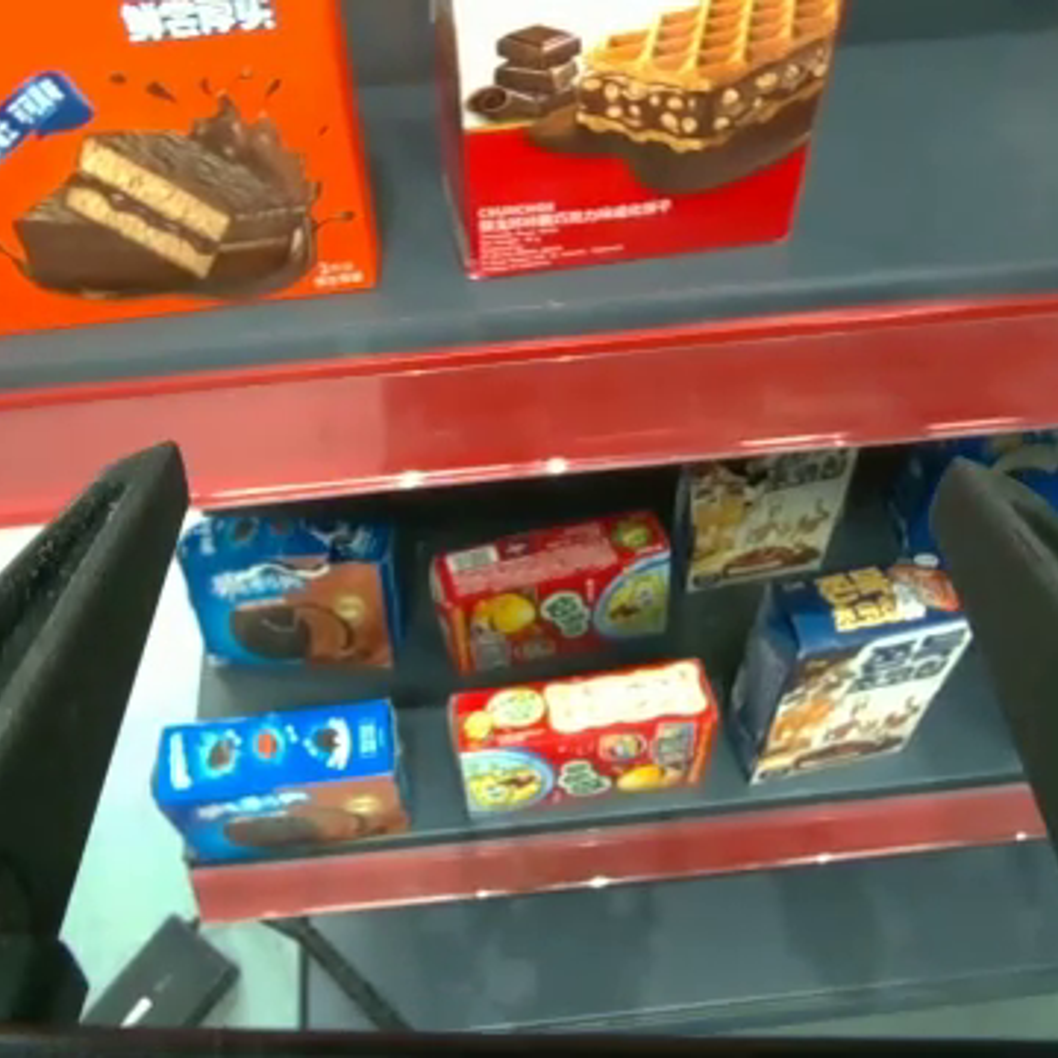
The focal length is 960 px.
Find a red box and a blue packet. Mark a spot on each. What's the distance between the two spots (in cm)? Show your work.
Red box: at (589, 736), depth ≈ 54.4 cm
Blue packet: at (277, 780), depth ≈ 52.7 cm
Difference in the image plane ≈ 17.5 cm
Depth difference = 54.4 - 52.7 = 1.7 cm
Distance = √(difference in the image plane² + depth difference²) = √(17.5² + 1.7²) = 17.6 cm
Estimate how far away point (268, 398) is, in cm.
27.1
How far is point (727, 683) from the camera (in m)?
0.642
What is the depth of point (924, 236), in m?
0.281
